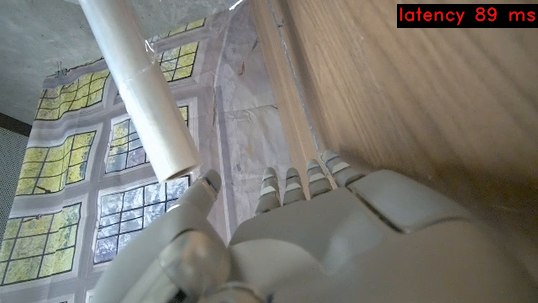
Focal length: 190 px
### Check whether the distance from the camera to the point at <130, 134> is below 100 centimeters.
yes

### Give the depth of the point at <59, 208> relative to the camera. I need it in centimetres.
That's 59.0 centimeters.

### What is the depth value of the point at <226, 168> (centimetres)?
It's 53.8 centimeters away.

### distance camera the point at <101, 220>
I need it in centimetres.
Around 51.8 centimeters.

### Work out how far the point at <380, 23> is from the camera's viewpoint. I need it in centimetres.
Estimated at 11.2 centimeters.

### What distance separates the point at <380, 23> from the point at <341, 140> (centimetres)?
Approximately 10.3 centimeters.

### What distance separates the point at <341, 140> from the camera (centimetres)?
19.7 centimeters.

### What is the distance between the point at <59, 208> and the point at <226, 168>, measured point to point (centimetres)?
Around 55.4 centimeters.

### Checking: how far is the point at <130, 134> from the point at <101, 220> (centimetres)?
About 24.3 centimeters apart.

